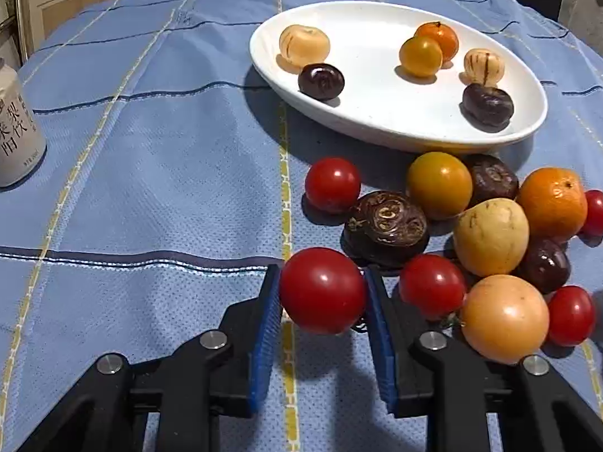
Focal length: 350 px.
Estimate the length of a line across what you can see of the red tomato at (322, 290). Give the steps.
Actual span ~ 2.9 cm
Edge pixels: (322, 247), (322, 332)
Apparent span = 332 - 247 = 85 px
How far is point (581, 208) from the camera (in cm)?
15.8
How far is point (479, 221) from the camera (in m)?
0.149
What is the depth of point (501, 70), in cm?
26.7
